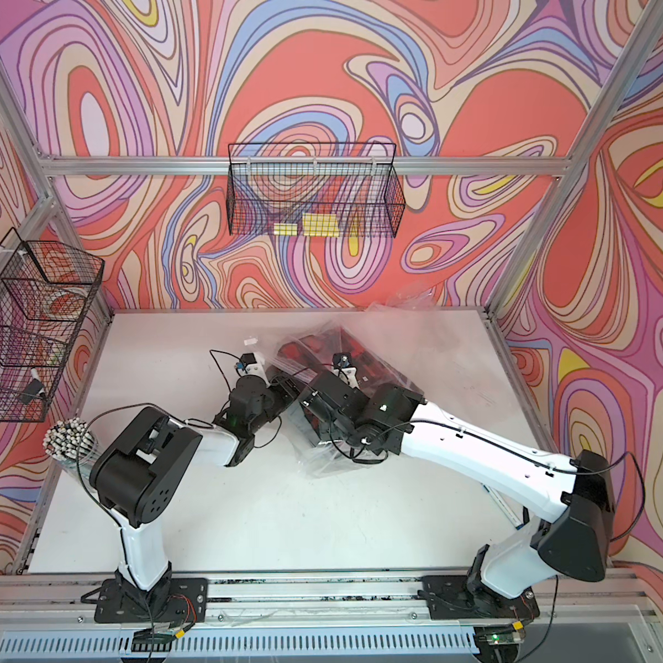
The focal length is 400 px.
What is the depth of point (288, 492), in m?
0.888
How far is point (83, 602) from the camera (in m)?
0.722
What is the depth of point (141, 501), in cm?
48.5
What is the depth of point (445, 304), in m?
1.272
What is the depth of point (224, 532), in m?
0.928
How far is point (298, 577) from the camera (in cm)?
78.4
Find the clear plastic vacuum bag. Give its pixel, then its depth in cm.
(346, 391), 57.8 cm
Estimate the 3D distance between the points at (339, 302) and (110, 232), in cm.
67.9
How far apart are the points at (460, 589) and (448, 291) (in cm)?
80.4
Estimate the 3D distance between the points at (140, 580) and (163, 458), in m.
0.243
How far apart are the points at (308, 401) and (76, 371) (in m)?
0.786
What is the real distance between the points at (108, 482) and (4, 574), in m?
0.544
